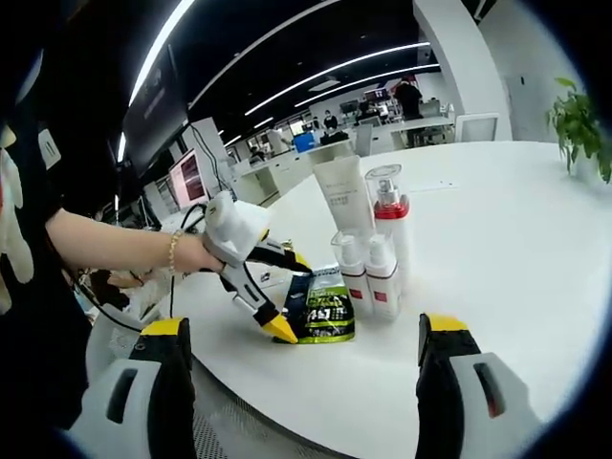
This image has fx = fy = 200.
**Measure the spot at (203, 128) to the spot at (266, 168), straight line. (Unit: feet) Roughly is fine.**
Around 7 feet, point to point.

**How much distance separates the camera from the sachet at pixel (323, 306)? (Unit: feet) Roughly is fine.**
Looks like 1 foot.

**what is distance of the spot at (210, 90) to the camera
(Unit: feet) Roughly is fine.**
Its depth is about 10 feet.

